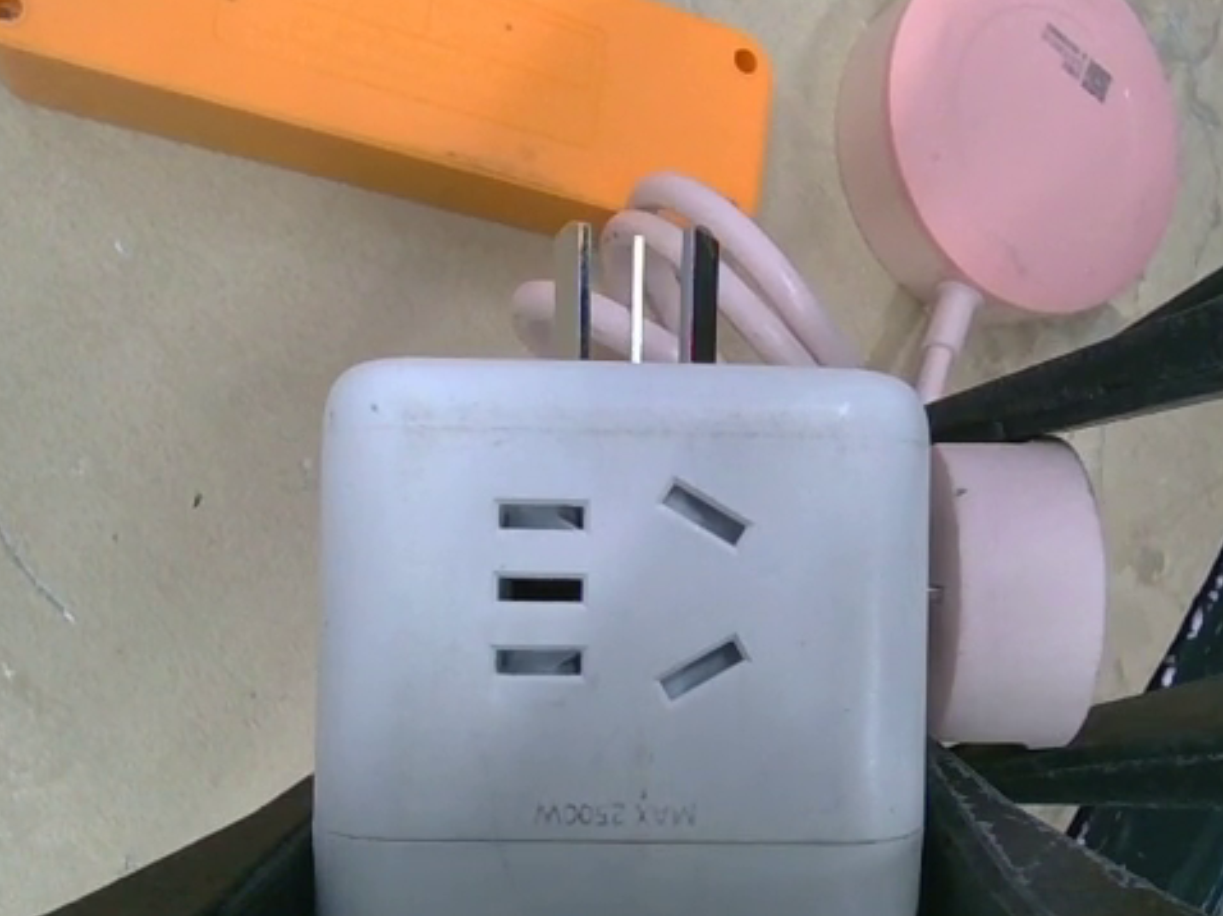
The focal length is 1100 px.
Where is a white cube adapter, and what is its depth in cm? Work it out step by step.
Location: (625, 551)
Endpoints: (321, 671), (925, 685)
Apparent size = √((925 - 321)² + (685 - 671)²) = 604 px
Actual size ≈ 5.4 cm
Depth = focal length · actual size / apparent size = 1100 · 5.4 / 604 = 9.8 cm
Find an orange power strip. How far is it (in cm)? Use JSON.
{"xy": [413, 65], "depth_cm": 22.2}
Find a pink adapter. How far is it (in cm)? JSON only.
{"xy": [1009, 121], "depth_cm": 29.4}
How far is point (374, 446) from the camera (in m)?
0.095
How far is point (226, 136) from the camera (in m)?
0.225
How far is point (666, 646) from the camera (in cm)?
9.6
